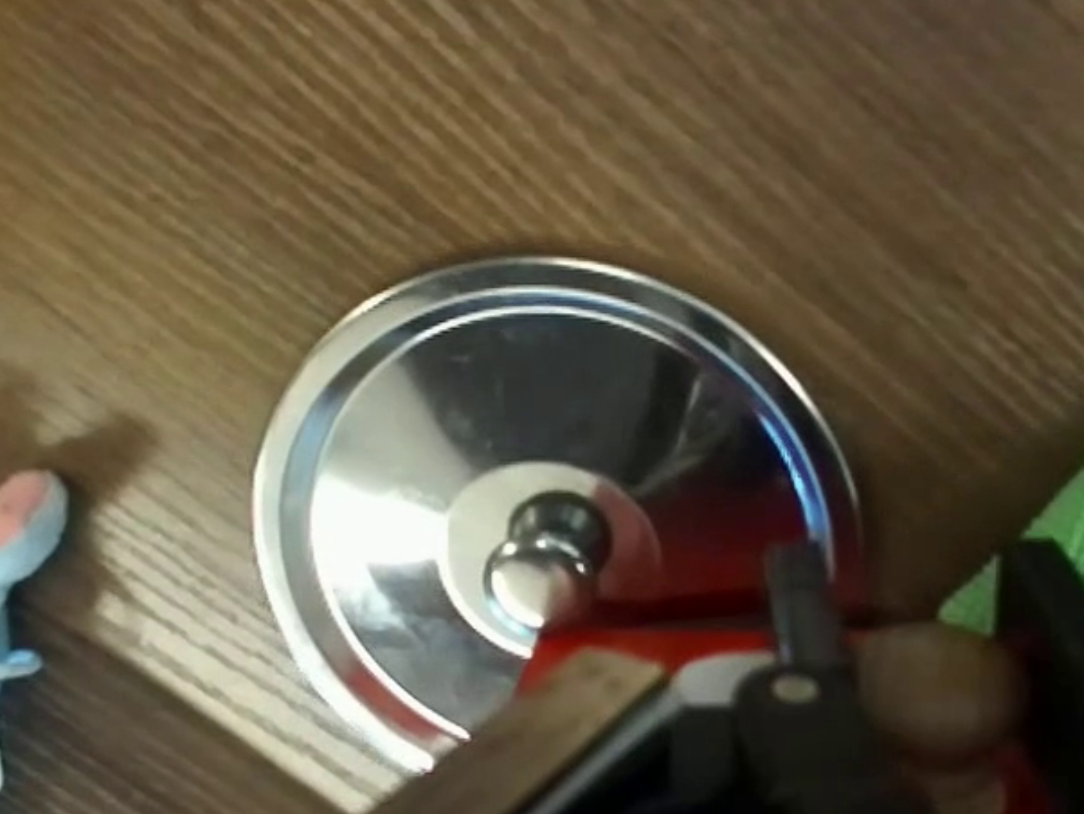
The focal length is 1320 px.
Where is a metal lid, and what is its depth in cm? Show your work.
Position in the image: (551, 454)
Edge pixels: (437, 272), (591, 608)
Size in pixels = √((591 − 437)² + (608 − 272)²) = 370 px
True size ≈ 5.9 cm
Depth = focal length × true size / size in pixels = 1320 × 5.9 / 370 = 21.0 cm
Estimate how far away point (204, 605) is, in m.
0.229
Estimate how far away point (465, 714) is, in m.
0.229
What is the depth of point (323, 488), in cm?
21.5
